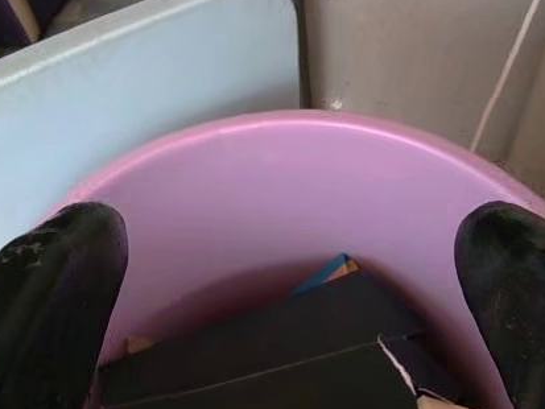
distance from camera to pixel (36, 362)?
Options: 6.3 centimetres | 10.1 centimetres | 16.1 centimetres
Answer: 6.3 centimetres
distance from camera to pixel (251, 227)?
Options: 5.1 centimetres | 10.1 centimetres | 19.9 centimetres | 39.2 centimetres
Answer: 39.2 centimetres
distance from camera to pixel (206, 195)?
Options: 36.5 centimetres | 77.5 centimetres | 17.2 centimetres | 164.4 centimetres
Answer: 36.5 centimetres
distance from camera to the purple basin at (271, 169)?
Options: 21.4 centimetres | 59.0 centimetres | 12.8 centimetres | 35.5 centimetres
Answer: 35.5 centimetres
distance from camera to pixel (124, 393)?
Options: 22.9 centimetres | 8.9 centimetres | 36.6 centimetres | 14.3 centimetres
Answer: 36.6 centimetres
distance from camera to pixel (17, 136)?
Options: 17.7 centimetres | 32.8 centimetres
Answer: 32.8 centimetres
